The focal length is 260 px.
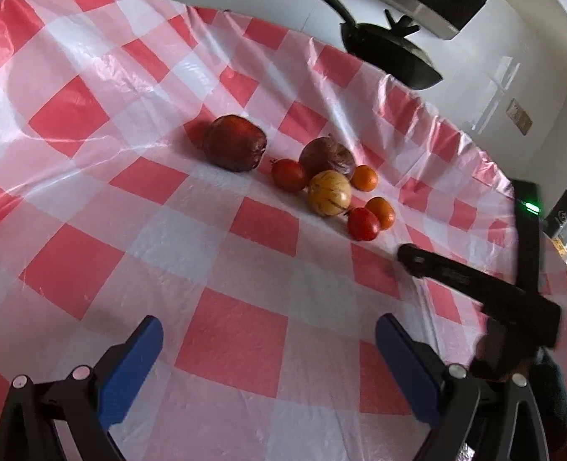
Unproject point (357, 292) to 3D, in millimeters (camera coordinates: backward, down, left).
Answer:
(-207, 51, -63)

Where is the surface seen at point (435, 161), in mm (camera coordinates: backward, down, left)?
(-367, -118, -254)

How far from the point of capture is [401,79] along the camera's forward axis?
1.685ft

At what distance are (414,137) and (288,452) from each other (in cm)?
40.4

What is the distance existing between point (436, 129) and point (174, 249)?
0.398 metres

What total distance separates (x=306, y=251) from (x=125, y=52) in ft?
0.813

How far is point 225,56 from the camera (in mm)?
311

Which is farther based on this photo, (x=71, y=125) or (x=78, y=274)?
(x=71, y=125)

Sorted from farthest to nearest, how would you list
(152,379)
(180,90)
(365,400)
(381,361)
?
(180,90) > (381,361) > (365,400) > (152,379)

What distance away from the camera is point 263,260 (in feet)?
0.626

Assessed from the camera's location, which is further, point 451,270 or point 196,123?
point 196,123

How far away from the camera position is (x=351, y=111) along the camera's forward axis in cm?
34.3

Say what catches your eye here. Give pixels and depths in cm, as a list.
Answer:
- black pan (393, 55): 45.3 cm
- apple (234, 142): 23.8 cm

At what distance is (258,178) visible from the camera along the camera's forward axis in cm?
27.7

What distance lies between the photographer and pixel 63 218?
13.6cm

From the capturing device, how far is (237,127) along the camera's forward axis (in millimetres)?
238

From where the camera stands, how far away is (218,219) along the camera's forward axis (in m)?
0.203

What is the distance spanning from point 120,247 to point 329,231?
0.619 feet
